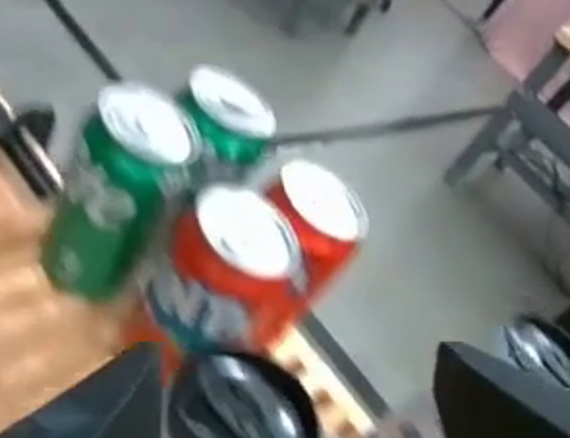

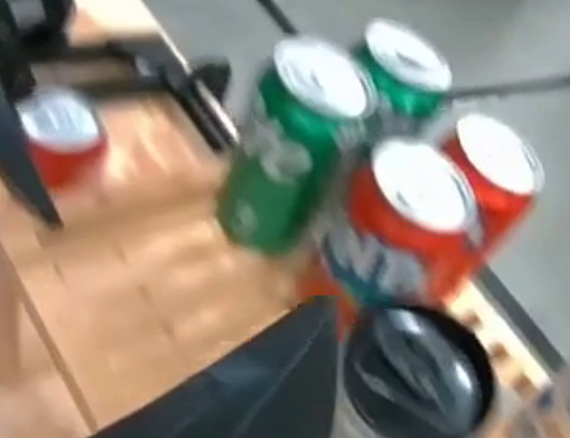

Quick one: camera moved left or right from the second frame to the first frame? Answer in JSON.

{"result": "right"}

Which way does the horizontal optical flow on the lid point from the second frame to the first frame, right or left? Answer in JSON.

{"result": "left"}

